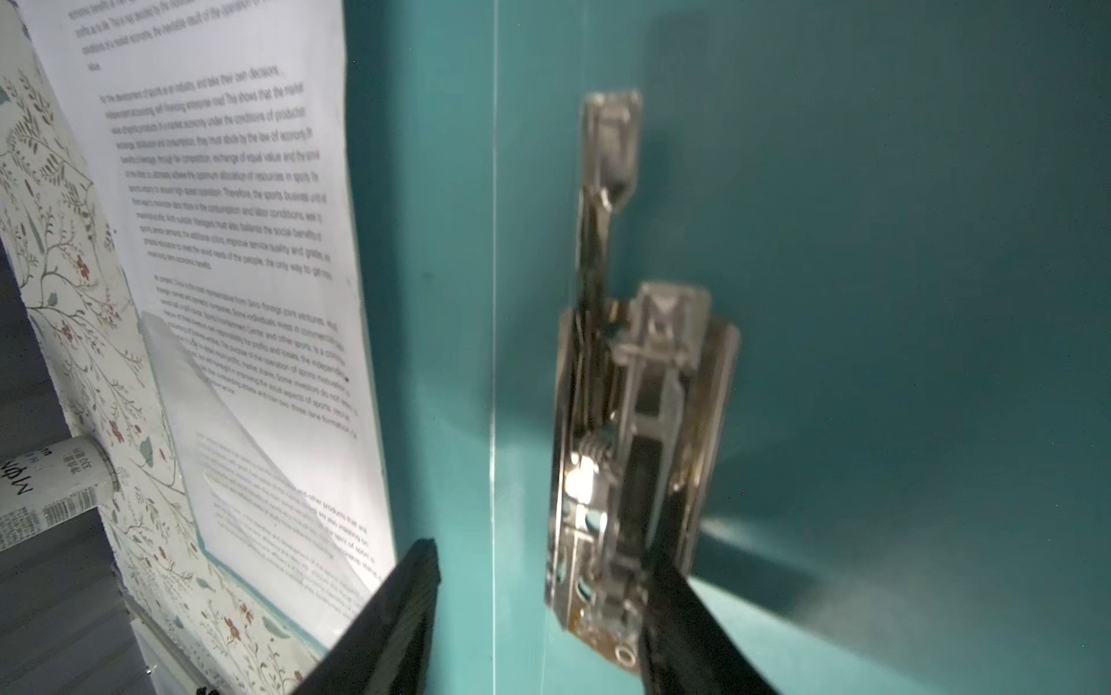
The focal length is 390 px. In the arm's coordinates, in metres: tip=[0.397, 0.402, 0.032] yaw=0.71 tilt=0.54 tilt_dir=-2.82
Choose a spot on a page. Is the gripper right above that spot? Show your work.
Page: pixel (198, 90)
Where the gripper would land: (545, 540)
Gap right in the image: about -0.137 m
Gap up in the image: about 0.115 m
Image right, in the arm's axes = (cos(yaw), sin(yaw)) = (cos(0.71), sin(0.71)) = (0.758, 0.652)
Image up, in the arm's axes = (-sin(yaw), cos(yaw)) = (-0.652, 0.758)
Move = gap right * image right + gap up * image up = -0.137 * (0.758, 0.652) + 0.115 * (-0.652, 0.758) = (-0.179, -0.002) m
Target = tip + move = (0.397, 0.402) + (-0.179, -0.002) = (0.218, 0.400) m
Distance to move = sqrt((-0.179)^2 + (-0.002)^2) = 0.179 m
Lined up (within 0.02 m)? 0.179 >= 0.02, so no
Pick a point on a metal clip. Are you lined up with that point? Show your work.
Metal clip: pixel (615, 486)
Where the gripper would land: (545, 540)
Gap right in the image: about 0.020 m
Gap up in the image: about 0.028 m
Image right, in the arm's axes = (cos(yaw), sin(yaw)) = (cos(0.71), sin(0.71)) = (0.758, 0.652)
Image up, in the arm's axes = (-sin(yaw), cos(yaw)) = (-0.652, 0.758)
Move = gap right * image right + gap up * image up = 0.020 * (0.758, 0.652) + 0.028 * (-0.652, 0.758) = (-0.003, 0.034) m
Target = tip + move = (0.397, 0.402) + (-0.003, 0.034) = (0.394, 0.436) m
Distance to move = sqrt((-0.003)^2 + 0.034^2) = 0.034 m
Lined up (within 0.02 m)? 0.034 >= 0.02, so no
